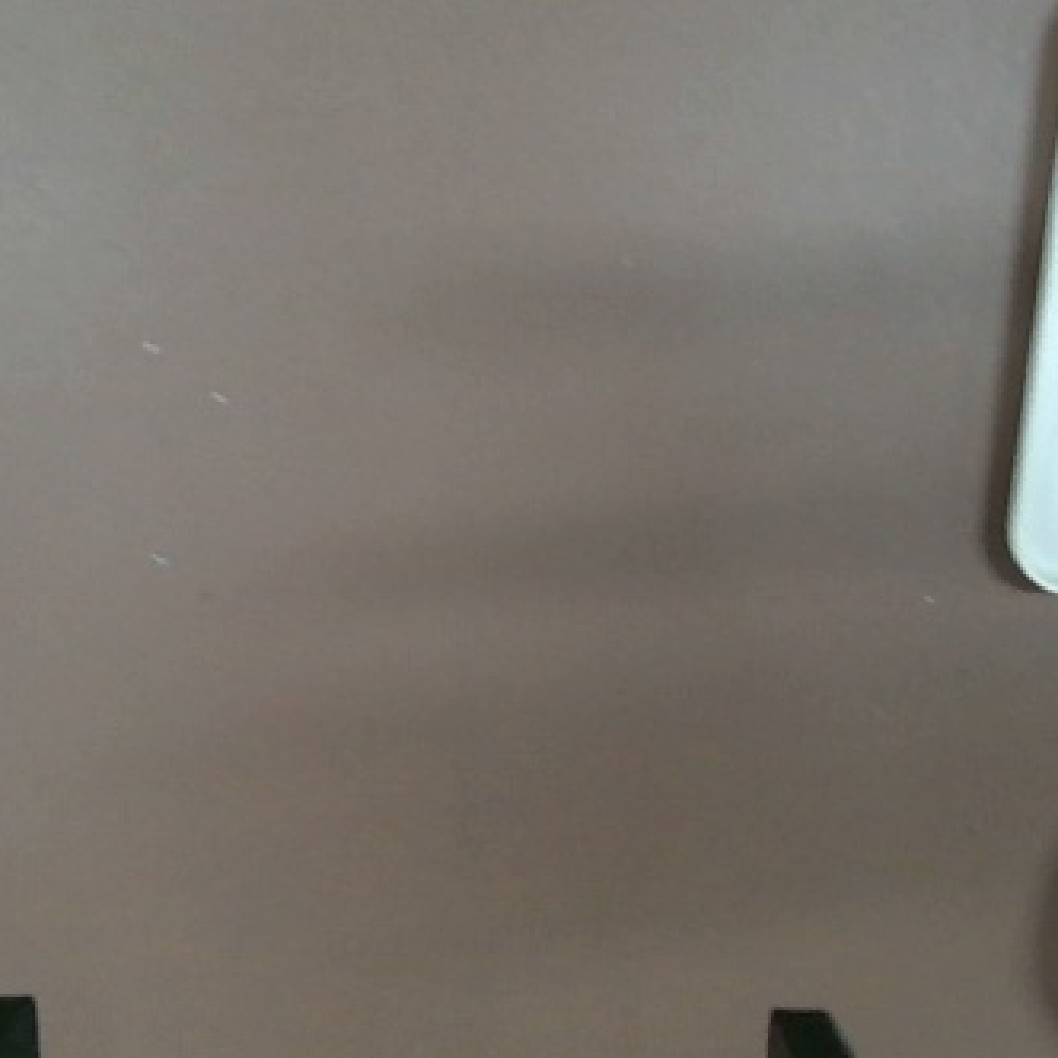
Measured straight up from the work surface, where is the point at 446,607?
0.0cm

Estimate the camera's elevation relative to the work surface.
50.8cm

